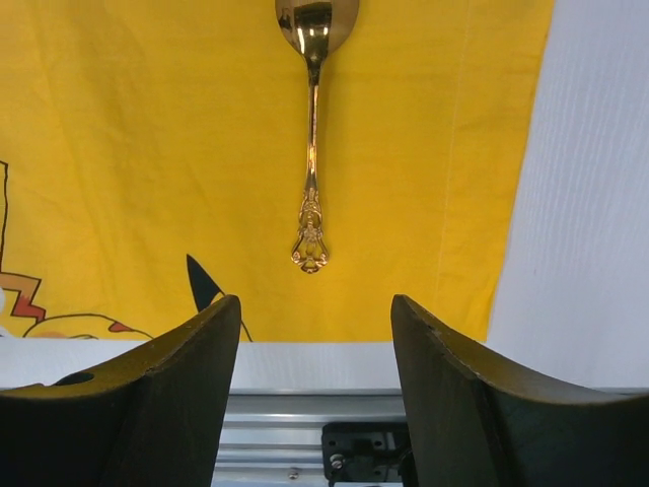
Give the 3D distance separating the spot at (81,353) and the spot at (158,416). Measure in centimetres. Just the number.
31.2
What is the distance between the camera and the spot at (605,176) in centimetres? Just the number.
24.3
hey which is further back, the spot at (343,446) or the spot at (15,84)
spot at (343,446)
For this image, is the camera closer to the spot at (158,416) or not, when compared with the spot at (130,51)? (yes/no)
yes
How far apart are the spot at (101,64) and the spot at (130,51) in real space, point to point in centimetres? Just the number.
1.9
